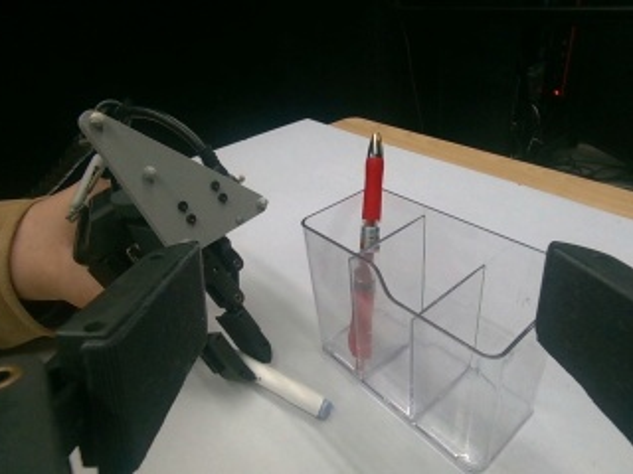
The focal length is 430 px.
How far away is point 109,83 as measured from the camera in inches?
37.23

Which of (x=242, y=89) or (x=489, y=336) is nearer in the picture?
(x=489, y=336)

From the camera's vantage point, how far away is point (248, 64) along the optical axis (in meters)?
1.196

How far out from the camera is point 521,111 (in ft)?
6.181

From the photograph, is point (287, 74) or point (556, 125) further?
point (556, 125)

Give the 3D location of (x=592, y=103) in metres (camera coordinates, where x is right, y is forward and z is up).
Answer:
(1.195, 1.821, 0.579)

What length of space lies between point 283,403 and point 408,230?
0.425ft

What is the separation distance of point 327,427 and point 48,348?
21.9cm

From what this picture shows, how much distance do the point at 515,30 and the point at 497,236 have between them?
4.929 ft

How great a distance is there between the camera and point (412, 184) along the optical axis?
49.7cm

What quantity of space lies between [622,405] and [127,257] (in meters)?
0.221

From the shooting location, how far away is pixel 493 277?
226 mm

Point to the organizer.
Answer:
(461, 326)

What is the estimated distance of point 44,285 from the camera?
0.258 metres

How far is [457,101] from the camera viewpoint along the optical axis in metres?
1.645

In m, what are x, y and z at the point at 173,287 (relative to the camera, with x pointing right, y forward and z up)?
(-0.025, 0.074, -0.009)

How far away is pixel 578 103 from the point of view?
1911mm
